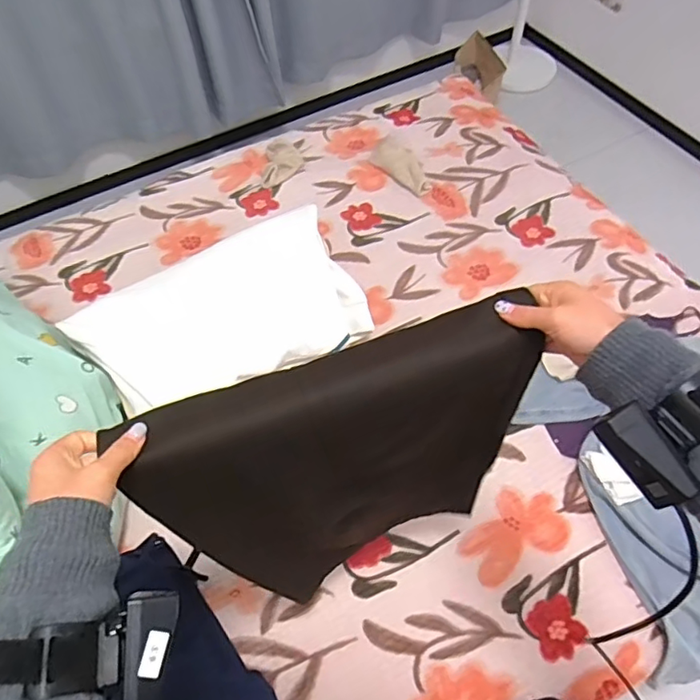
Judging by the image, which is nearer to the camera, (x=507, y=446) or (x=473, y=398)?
(x=473, y=398)

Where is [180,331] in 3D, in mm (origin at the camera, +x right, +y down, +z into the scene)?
(-327, -35, 1089)

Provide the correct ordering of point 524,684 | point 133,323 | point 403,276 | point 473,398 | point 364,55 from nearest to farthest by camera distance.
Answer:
point 473,398 < point 524,684 < point 133,323 < point 403,276 < point 364,55

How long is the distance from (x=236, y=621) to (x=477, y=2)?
7.215 feet

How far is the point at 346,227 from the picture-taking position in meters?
1.39

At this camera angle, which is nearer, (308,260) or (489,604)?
(489,604)

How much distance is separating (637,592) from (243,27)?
69.27 inches

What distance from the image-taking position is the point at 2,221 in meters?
1.98

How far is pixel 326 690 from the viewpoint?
34.66 inches

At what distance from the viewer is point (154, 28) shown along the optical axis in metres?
1.58

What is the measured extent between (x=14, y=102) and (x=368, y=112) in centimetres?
102.7

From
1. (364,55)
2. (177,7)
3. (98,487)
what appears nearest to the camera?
(98,487)

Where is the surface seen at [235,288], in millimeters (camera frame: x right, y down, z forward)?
(-230, -123, 1129)

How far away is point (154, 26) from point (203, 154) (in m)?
0.50

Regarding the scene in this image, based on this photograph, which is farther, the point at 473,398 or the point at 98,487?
the point at 473,398

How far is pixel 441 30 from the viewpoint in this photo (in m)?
2.13

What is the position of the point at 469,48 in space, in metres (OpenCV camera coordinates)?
(0.454, -1.143, 2.137)

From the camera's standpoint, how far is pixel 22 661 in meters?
0.29

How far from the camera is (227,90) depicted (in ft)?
5.94

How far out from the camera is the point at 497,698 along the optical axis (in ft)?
2.83

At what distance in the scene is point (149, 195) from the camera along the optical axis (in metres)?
1.50

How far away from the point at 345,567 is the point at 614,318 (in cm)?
71.0

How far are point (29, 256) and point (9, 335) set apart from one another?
20.27 inches
